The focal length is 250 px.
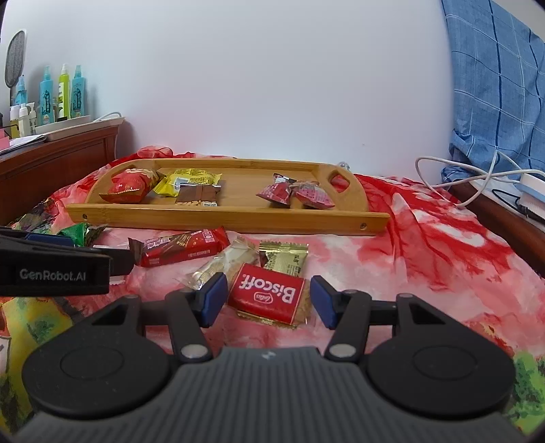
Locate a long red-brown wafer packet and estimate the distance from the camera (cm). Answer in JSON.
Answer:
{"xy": [180, 250], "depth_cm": 20.7}

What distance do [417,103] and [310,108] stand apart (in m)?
0.298

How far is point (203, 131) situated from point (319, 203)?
499 millimetres

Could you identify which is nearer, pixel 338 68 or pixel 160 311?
pixel 160 311

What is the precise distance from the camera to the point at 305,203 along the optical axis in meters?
0.285

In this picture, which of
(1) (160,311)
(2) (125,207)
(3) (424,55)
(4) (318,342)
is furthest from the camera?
(3) (424,55)

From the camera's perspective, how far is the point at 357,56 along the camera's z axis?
525mm

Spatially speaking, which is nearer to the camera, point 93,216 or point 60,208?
point 93,216

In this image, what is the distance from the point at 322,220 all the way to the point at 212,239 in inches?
4.38

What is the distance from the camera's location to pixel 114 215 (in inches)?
9.62

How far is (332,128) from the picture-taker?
61.5cm

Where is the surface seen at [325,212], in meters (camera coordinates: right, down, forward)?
(0.057, -0.004, 0.254)

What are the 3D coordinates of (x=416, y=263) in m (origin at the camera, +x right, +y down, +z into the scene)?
(0.143, 0.045, 0.214)

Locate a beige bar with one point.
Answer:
(224,266)

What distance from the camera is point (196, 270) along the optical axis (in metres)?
0.198

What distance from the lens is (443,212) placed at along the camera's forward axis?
382 mm

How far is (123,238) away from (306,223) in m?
0.192

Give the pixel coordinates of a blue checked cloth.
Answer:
(497, 102)

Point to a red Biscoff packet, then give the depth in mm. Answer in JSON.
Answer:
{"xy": [268, 296], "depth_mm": 159}

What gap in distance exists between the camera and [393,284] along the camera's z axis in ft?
0.628

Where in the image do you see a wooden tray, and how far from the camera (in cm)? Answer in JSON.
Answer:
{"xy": [218, 218], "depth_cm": 25.0}

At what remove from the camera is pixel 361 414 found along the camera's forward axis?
1.39 inches

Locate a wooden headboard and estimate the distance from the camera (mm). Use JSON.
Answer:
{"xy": [57, 153], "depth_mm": 404}
